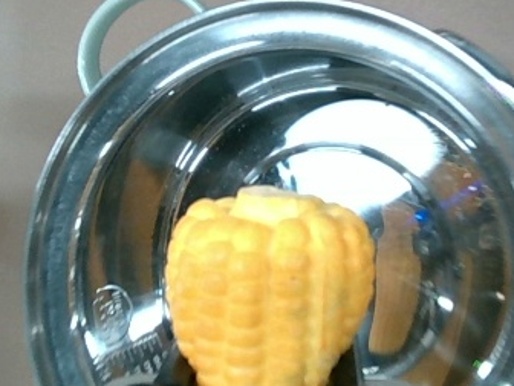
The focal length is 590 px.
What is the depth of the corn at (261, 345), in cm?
13.2
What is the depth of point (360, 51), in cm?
23.6
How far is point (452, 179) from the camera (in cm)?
31.0
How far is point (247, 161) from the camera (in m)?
0.33
